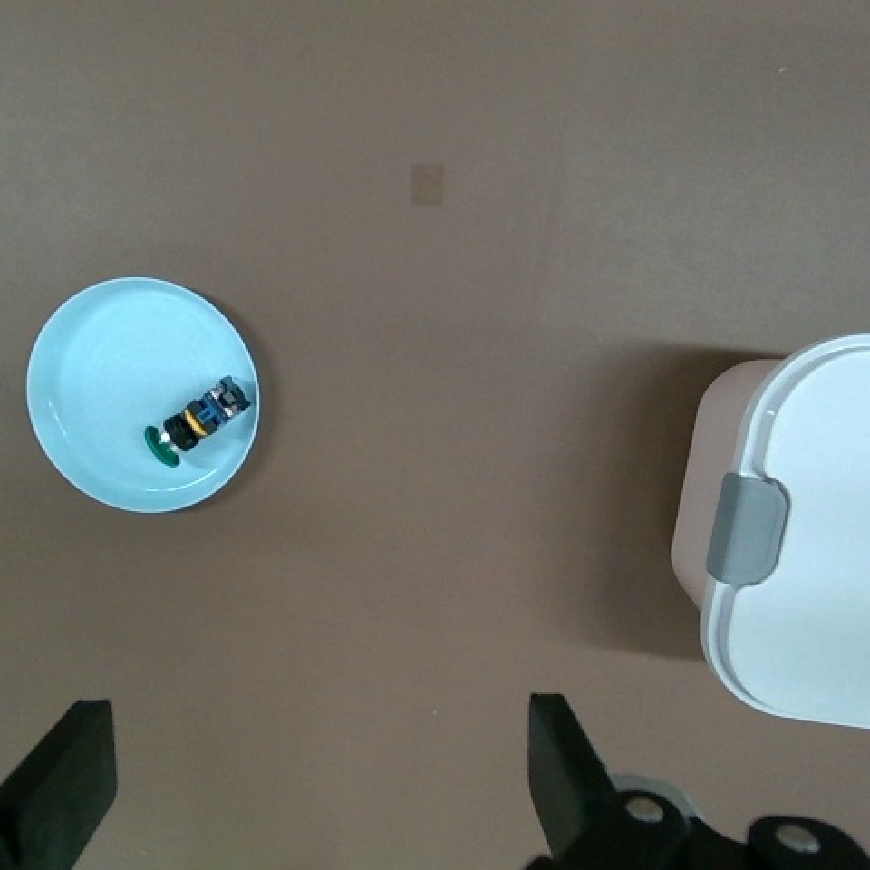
### Moving sideways at a steady speed, the box seen at x=856, y=526 would exit the picture slowest by heading which way, right or left?
A) left
B) right
A

### Scanning this image right to left, as in Arabic, would you reach the box seen at x=856, y=526 after or before the centre?
A) after
B) before
B

